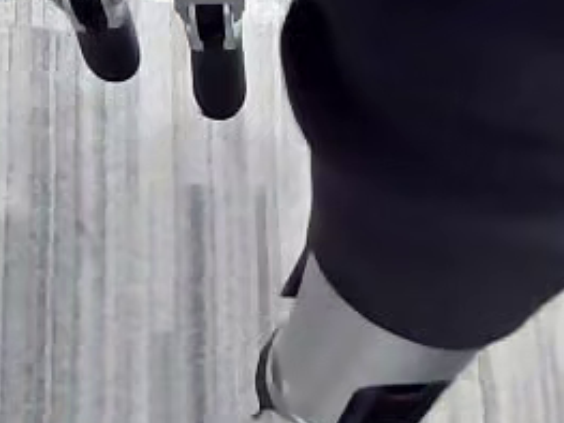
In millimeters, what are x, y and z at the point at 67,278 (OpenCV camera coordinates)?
(-198, 62, 603)

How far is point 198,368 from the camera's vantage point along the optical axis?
0.65 m

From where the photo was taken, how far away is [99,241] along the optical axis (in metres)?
0.62

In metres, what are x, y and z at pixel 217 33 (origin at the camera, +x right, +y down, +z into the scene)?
(-0.019, -0.052, 0.189)

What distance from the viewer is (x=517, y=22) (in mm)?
52

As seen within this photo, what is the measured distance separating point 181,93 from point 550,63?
645mm

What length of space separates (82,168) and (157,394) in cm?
22.7

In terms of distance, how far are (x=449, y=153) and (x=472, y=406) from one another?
829 mm

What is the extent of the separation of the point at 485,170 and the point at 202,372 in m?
0.62

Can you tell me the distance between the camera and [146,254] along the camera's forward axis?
639 millimetres

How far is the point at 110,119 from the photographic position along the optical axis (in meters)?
0.63

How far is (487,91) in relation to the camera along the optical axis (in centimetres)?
5.7

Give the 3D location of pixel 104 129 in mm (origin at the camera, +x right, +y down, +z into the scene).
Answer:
(-173, -77, 629)

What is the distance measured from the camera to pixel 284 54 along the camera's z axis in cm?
7.7

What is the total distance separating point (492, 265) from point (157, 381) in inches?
23.34

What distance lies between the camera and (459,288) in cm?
8.2

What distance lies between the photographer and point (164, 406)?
0.63 metres
